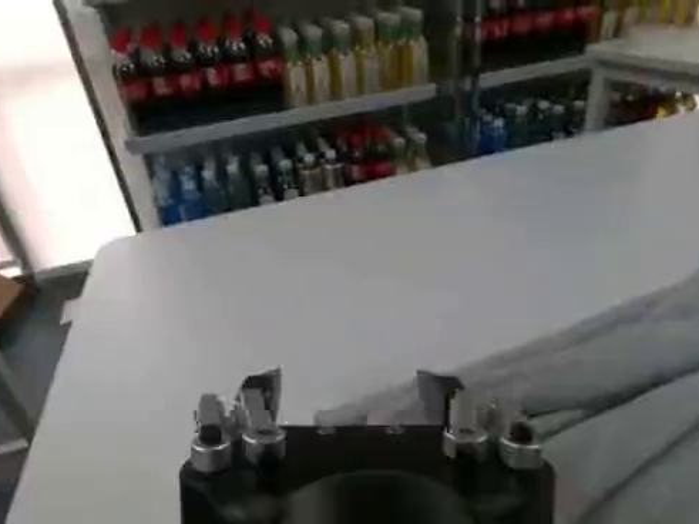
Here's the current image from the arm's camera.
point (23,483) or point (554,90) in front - point (23,483)
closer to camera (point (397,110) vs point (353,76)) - point (353,76)
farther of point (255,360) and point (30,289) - point (30,289)
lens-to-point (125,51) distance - 1.17 metres
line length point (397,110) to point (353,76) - 0.29 metres
